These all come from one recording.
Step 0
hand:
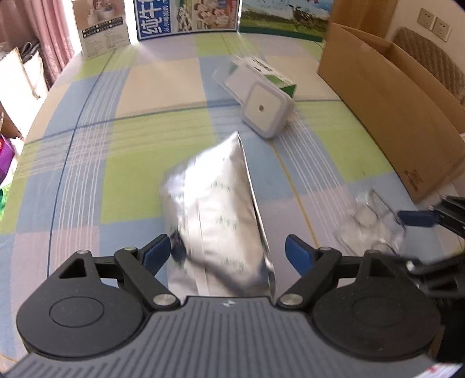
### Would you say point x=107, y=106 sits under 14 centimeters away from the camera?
no

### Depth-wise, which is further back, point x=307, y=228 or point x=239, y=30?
point x=239, y=30

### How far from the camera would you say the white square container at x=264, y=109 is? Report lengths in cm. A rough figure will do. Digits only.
26

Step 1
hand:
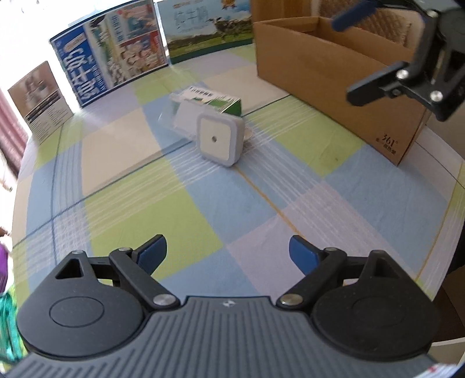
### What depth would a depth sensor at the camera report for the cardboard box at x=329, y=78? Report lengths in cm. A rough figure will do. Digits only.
28

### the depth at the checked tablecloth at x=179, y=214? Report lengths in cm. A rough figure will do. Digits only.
25

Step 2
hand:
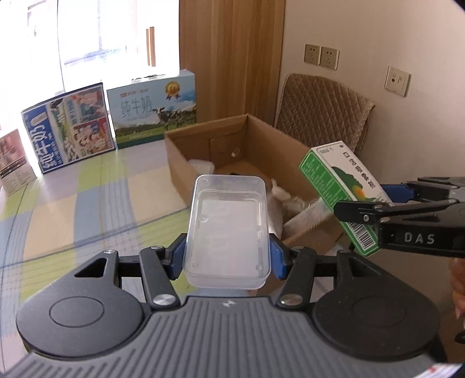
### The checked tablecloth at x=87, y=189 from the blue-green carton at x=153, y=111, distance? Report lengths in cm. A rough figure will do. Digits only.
29

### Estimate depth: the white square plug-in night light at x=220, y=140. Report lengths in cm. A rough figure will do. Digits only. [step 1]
27

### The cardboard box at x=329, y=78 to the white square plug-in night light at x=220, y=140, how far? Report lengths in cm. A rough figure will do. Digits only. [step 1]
19

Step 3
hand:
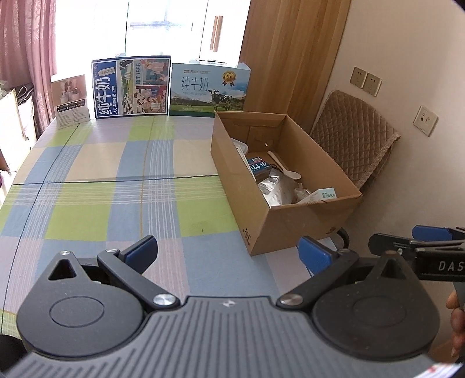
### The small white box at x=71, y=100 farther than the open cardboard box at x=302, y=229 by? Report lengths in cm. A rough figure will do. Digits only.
18

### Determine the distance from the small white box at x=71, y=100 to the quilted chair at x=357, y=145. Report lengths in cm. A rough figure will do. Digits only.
106

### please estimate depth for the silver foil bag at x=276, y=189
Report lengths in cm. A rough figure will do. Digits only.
39

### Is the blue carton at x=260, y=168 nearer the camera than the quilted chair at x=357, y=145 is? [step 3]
yes

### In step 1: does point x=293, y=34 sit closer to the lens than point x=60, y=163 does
yes

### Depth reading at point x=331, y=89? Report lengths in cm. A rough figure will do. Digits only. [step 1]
29

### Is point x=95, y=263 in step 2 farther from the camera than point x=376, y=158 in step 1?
no

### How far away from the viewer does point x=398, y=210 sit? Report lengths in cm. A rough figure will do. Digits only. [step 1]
22

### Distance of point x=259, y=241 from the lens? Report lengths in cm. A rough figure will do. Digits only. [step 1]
22

